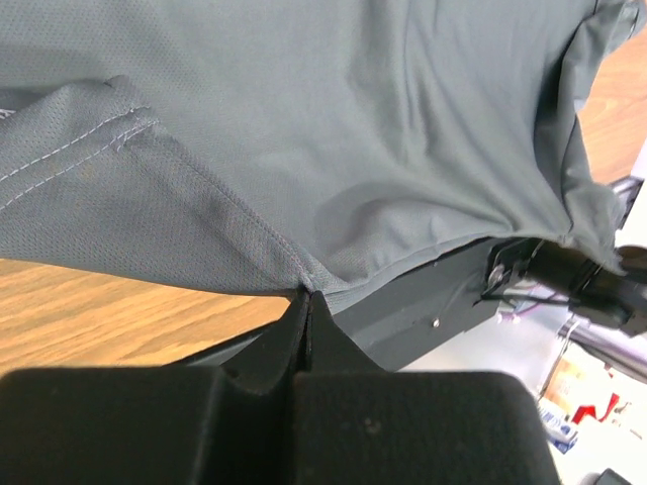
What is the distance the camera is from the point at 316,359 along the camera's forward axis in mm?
81

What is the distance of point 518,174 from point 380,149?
139mm

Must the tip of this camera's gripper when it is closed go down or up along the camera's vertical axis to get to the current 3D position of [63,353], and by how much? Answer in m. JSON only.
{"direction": "down", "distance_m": 0.034}

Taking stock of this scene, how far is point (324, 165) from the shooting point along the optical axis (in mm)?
233

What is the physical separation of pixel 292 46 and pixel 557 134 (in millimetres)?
259

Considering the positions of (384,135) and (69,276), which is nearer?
(69,276)

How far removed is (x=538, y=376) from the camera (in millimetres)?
828

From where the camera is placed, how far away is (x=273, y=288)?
0.156 meters

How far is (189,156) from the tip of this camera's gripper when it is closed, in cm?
7.6

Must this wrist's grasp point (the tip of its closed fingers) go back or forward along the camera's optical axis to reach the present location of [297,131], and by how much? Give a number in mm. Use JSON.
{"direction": "forward", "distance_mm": 66}

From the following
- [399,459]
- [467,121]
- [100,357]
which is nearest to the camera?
[399,459]

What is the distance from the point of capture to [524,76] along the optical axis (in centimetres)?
31.5

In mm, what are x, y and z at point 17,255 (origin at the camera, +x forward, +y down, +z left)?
(149, 3, 118)

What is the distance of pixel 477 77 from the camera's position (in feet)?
0.929

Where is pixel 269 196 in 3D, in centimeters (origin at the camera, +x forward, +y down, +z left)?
(21.3, -2.7, 3.0)

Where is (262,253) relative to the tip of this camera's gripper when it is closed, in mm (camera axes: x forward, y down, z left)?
(4, -17, 18)

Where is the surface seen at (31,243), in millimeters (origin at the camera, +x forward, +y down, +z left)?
(150, -2, 112)

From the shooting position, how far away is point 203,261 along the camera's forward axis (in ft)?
0.523

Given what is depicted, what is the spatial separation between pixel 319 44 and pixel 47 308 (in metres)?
0.184

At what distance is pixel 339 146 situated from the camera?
234mm

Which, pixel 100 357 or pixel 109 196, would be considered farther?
pixel 100 357

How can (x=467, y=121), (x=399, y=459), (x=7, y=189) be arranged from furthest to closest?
(x=467, y=121), (x=7, y=189), (x=399, y=459)

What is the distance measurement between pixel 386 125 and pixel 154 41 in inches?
5.46

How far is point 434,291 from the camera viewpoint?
39.6 centimetres

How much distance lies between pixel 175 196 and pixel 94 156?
0.113ft

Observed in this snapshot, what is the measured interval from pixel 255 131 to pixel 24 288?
12.7 cm

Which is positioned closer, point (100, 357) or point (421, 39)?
point (100, 357)
